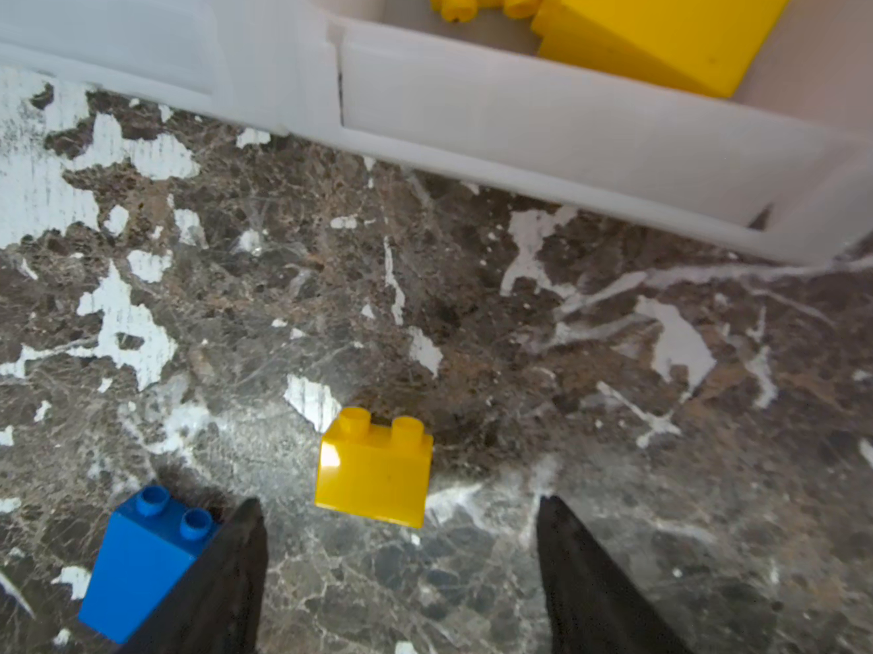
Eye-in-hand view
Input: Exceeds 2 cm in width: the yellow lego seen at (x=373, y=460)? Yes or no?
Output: Yes.
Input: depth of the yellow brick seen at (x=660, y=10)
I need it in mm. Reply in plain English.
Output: Measured from the camera, the yellow brick seen at (x=660, y=10) is 88 mm away.
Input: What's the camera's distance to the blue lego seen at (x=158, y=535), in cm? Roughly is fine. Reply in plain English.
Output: The z-distance from the camera to the blue lego seen at (x=158, y=535) is 14 cm.
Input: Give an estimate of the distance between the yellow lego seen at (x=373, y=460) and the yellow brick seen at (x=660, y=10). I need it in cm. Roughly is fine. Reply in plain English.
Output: Measured in 3D, the distance from the yellow lego seen at (x=373, y=460) to the yellow brick seen at (x=660, y=10) is 12 cm.
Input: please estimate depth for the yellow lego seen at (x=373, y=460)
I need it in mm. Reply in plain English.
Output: From the lens, the yellow lego seen at (x=373, y=460) is about 124 mm away.
